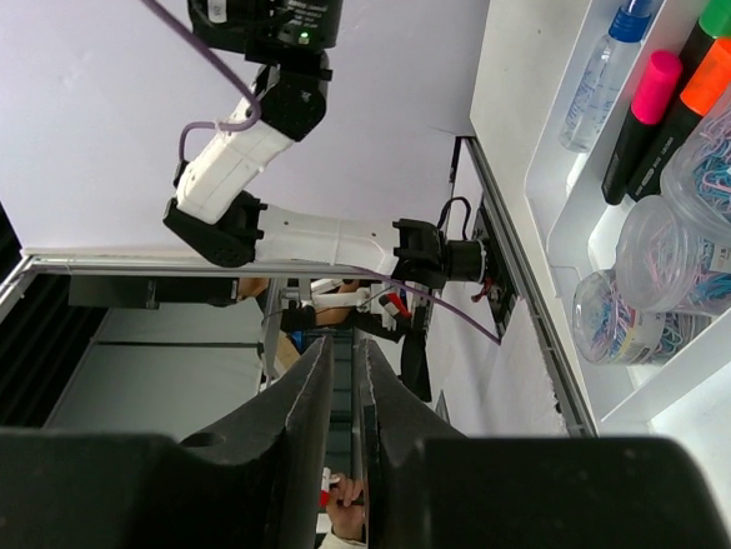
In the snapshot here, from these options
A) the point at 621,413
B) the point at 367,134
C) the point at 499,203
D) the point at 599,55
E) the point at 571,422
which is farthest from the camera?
the point at 367,134

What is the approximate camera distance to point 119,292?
3.957 feet

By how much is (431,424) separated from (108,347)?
12.509ft

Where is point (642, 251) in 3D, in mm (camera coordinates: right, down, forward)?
(150, -12, 263)

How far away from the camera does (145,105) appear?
866 millimetres

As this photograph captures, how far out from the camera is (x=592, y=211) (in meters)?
0.39

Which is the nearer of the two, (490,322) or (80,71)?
(490,322)

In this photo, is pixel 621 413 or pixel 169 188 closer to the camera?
pixel 621 413

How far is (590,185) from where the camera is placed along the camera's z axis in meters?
0.37

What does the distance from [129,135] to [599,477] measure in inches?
39.99

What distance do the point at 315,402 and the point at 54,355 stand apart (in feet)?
11.82

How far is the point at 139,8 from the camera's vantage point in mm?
763

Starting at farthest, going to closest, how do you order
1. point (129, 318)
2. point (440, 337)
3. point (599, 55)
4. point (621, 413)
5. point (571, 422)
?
point (129, 318) → point (440, 337) → point (571, 422) → point (599, 55) → point (621, 413)

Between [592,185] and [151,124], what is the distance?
2.583 feet

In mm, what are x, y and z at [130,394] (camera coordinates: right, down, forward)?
(-1526, 780, 3140)

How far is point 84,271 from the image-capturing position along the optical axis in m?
1.08

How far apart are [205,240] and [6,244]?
2478mm

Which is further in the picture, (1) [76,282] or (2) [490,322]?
(1) [76,282]

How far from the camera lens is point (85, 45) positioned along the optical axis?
2.621 feet

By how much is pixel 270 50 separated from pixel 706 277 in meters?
0.37

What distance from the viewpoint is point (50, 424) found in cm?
296.2

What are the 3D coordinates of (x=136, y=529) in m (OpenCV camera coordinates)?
(-0.016, 0.018, 0.034)

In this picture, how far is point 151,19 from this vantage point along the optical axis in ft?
2.54
